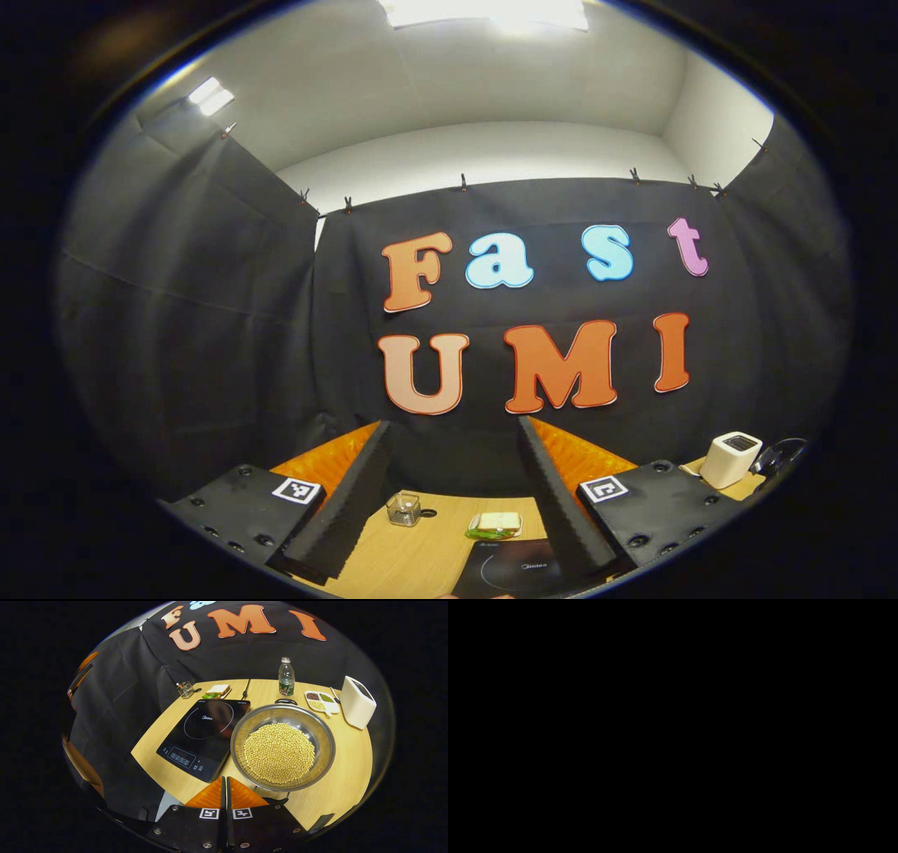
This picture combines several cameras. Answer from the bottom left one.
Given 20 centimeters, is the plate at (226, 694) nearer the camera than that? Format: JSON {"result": false}
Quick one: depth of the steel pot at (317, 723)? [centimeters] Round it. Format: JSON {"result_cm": 21}
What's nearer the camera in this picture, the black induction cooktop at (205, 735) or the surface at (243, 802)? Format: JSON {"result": "surface at (243, 802)"}
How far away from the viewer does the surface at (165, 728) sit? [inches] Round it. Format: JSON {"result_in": 20}
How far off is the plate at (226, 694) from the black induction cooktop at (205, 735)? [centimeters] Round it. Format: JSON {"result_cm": 31}
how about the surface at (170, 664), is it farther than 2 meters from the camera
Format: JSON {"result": false}
